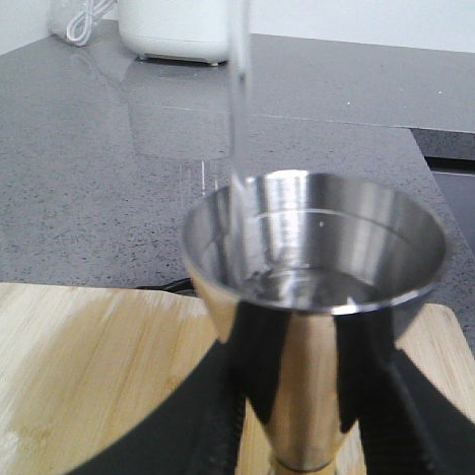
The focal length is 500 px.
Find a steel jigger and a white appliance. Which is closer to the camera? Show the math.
Steel jigger: pixel (343, 256), depth ~ 11.3 cm
White appliance: pixel (175, 29), depth ~ 80.5 cm
Compare the depths: 11.3 < 80.5
Closer: steel jigger
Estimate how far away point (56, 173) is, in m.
0.464
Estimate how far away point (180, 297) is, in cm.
29.7
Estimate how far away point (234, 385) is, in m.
0.096
